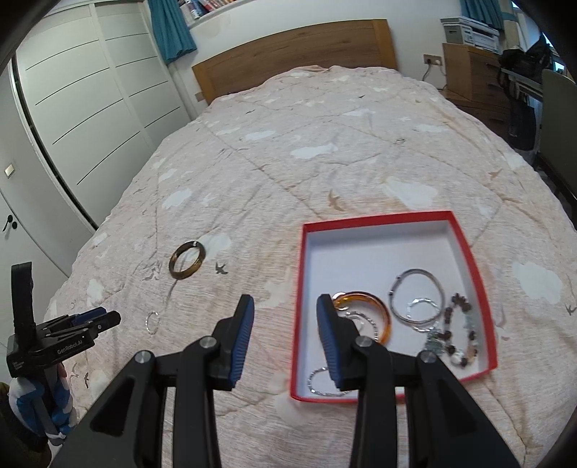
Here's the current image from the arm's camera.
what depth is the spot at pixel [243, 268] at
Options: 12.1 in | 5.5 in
12.1 in
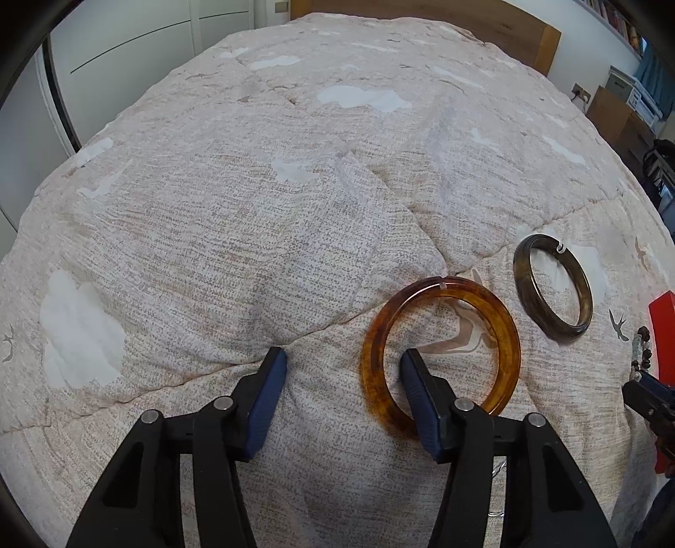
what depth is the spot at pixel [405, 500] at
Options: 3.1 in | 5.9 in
3.1 in
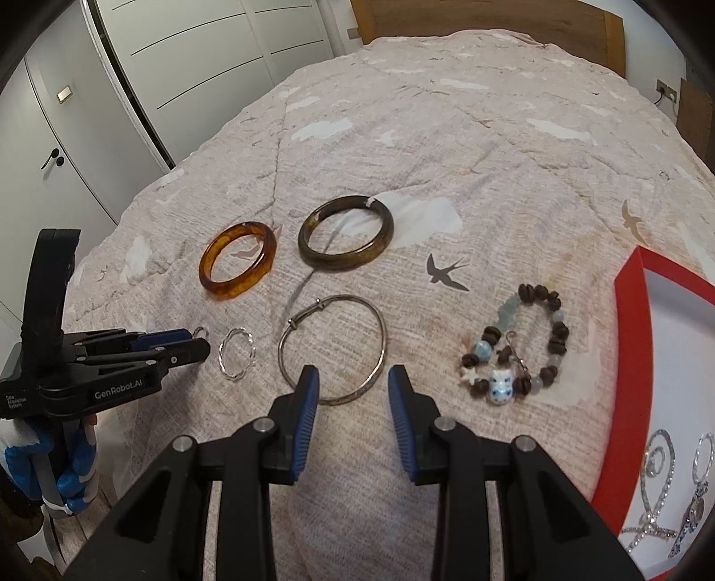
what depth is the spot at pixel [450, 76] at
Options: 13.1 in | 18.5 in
18.5 in
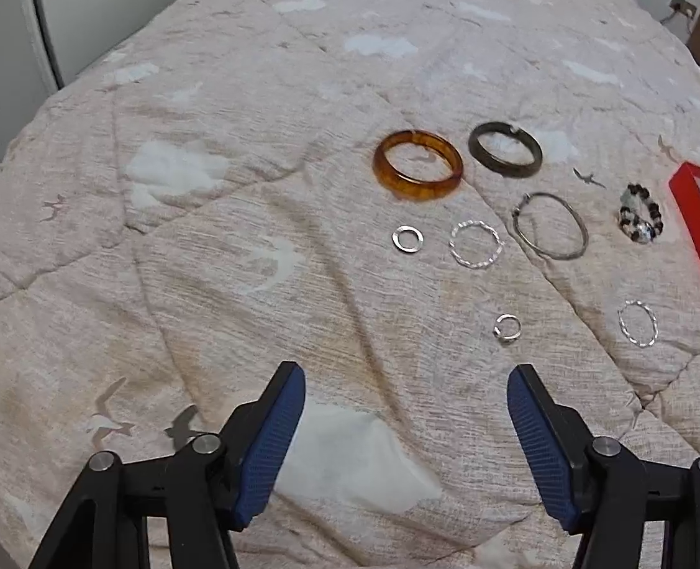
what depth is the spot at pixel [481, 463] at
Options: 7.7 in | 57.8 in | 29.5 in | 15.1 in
7.7 in
